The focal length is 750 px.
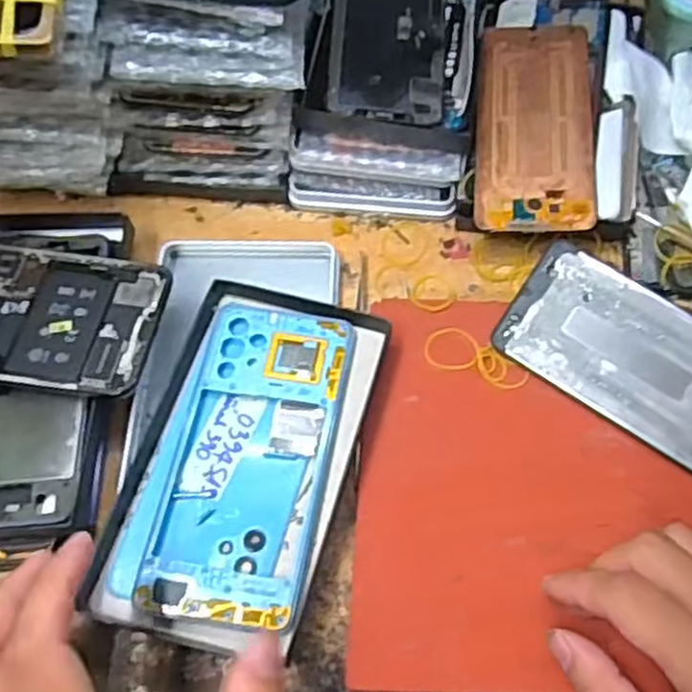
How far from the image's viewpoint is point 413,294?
0.432 m

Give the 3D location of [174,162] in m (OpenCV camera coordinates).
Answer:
(-0.095, -0.104, 0.442)

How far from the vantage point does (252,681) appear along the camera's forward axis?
279 mm

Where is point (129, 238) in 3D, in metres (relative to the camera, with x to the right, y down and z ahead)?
(-0.116, -0.059, 0.430)

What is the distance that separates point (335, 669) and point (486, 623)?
0.238 ft

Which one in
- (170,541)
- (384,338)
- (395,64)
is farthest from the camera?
(395,64)

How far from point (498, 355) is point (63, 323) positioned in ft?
0.729

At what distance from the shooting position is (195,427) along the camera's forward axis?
0.383 meters

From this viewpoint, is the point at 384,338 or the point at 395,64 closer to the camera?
the point at 384,338

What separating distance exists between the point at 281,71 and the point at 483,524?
0.245 meters

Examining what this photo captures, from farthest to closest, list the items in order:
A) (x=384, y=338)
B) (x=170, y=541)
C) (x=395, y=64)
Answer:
(x=395, y=64), (x=384, y=338), (x=170, y=541)

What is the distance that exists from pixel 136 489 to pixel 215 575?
0.058 meters

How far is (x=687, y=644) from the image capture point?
0.905ft

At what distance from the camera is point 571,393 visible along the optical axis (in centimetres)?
38.9

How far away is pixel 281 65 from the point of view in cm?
37.9

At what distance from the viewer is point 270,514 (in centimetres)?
36.2

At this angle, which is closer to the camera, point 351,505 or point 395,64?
point 351,505

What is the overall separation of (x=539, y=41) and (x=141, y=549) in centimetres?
36.9

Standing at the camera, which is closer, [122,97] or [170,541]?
[170,541]

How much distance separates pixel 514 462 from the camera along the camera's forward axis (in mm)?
379

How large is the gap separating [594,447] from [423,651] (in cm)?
13.3

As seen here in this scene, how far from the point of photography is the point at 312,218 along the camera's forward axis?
46.1 cm

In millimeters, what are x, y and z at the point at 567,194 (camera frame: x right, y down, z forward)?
(125, -85, 411)
